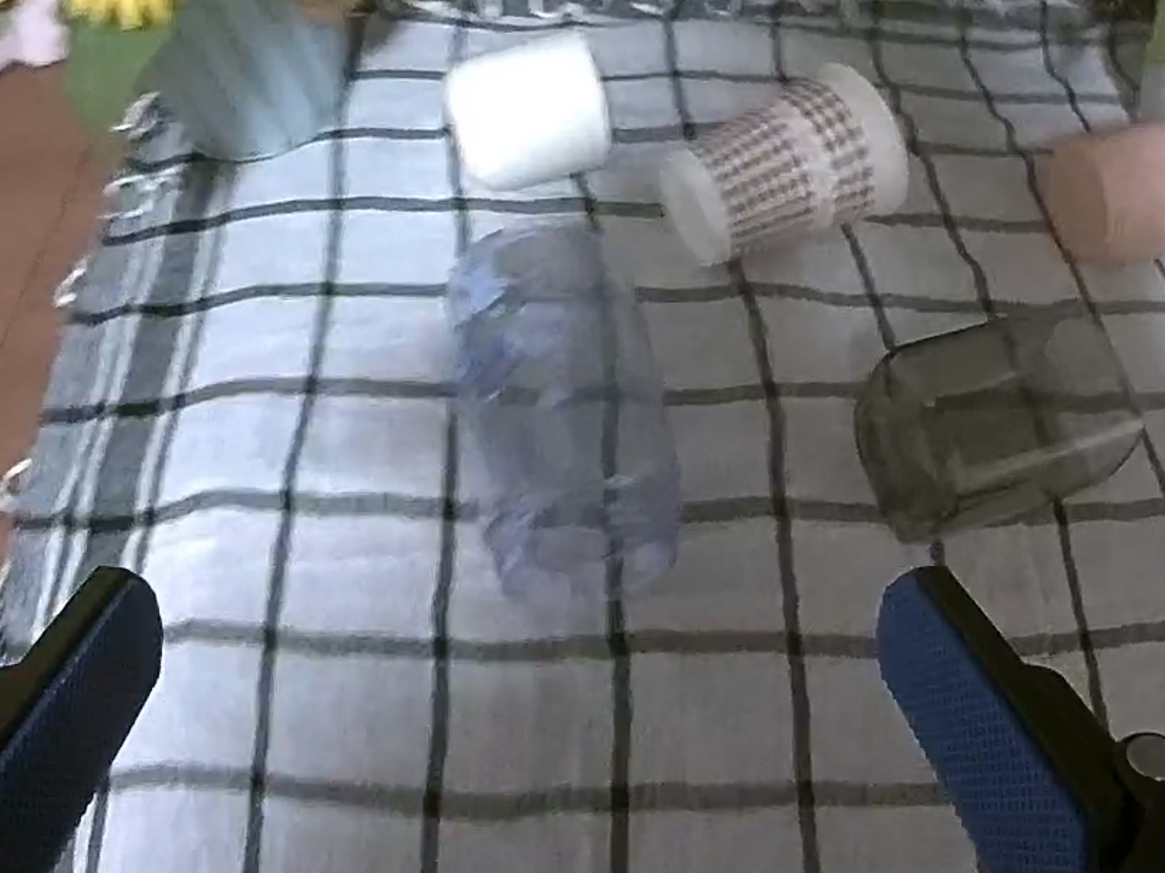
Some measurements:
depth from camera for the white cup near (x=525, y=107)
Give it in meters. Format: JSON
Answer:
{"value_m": 0.38}
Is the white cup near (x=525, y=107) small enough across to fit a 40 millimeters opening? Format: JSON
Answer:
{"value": false}
